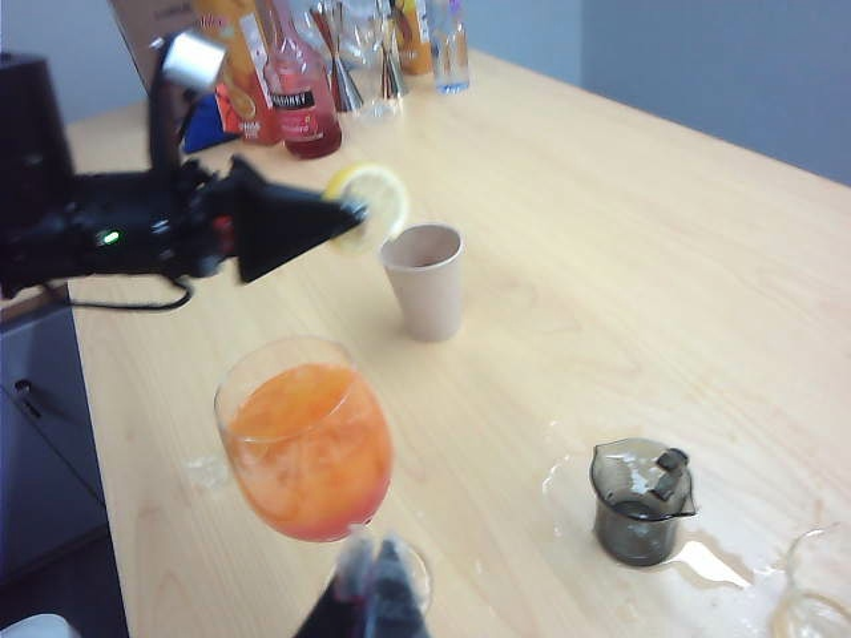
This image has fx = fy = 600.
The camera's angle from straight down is 50 deg.
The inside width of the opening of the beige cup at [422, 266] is 2.6 inches.
